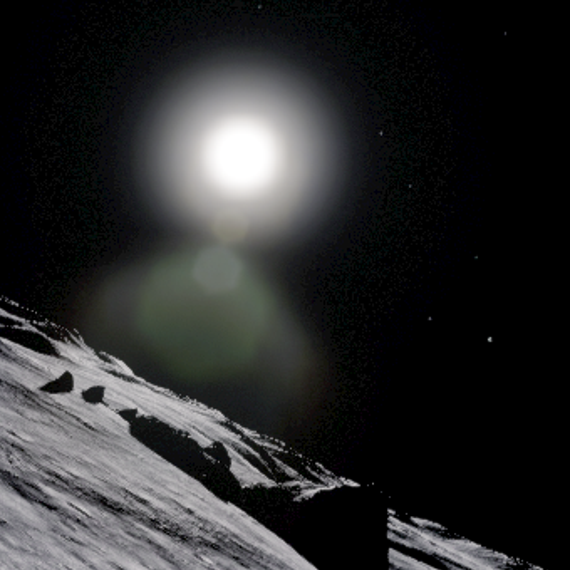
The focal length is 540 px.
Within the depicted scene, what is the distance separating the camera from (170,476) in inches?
1172

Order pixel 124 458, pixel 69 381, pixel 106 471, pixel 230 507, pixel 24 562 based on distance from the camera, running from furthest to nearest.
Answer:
pixel 69 381
pixel 230 507
pixel 124 458
pixel 106 471
pixel 24 562

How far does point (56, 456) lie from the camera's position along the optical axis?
67.1ft

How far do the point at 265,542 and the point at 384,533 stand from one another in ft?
44.3

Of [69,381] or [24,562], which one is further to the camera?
[69,381]

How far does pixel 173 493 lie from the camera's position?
25.5 m

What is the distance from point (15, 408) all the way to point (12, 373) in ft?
38.2

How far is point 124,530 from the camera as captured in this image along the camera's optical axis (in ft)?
52.5

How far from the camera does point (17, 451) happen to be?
18.2 meters

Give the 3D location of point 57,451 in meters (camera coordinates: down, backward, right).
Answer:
(6.75, -21.42, -9.35)

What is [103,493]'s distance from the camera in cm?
1883

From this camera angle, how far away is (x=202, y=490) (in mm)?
31270

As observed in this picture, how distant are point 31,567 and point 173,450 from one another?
32.6 metres

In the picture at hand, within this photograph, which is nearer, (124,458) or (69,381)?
(124,458)

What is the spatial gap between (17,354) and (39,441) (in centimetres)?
2925

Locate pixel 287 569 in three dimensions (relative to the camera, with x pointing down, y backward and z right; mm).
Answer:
(11915, -23792, -109)

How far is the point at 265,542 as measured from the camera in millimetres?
27762

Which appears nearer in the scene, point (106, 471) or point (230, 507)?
point (106, 471)

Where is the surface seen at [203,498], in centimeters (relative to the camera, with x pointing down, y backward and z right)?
(1123, -2899, -452)

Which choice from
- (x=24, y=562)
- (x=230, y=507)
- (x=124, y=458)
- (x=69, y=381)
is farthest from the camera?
(x=69, y=381)

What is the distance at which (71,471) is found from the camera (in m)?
19.4

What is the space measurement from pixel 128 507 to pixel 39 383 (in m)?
22.4

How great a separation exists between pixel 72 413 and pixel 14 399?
5872 mm
